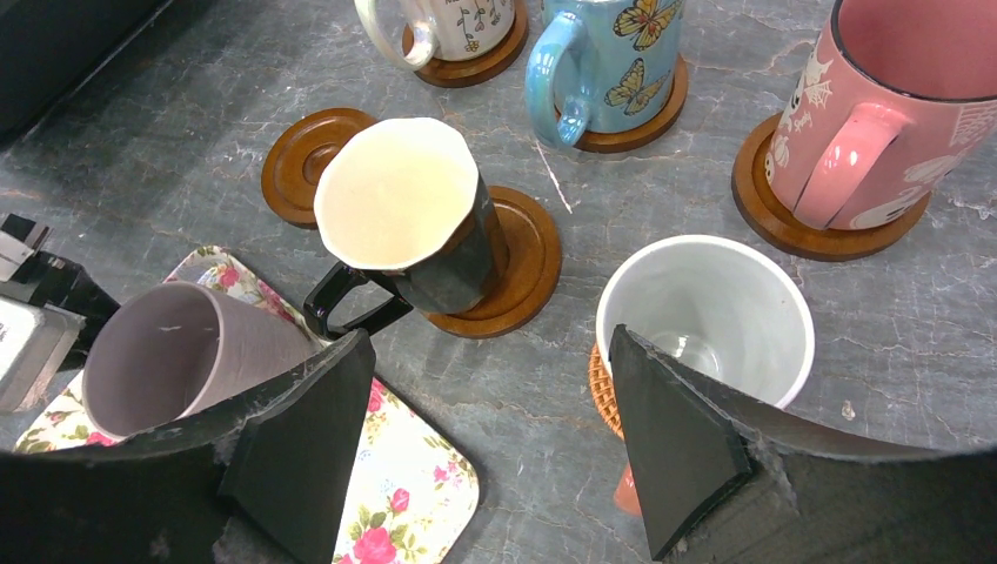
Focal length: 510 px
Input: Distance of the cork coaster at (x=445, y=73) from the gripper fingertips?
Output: 326 mm
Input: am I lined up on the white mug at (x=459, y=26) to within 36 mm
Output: No
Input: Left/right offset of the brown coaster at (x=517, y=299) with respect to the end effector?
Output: Right 16 mm
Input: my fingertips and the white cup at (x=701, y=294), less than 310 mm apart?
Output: Yes
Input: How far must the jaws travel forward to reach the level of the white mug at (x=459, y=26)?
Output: 310 mm
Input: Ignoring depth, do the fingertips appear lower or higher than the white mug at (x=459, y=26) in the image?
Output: Lower
